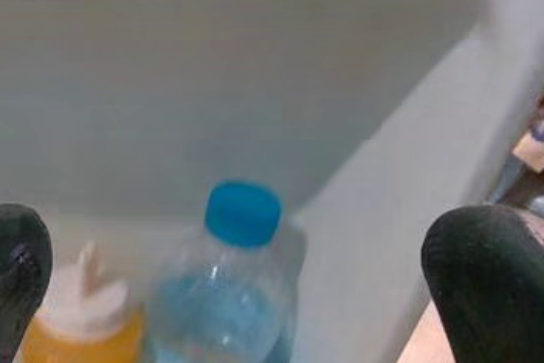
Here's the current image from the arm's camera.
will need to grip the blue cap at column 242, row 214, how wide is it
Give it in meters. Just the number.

0.025

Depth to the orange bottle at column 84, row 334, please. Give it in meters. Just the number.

0.239

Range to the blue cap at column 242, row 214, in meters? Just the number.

0.215

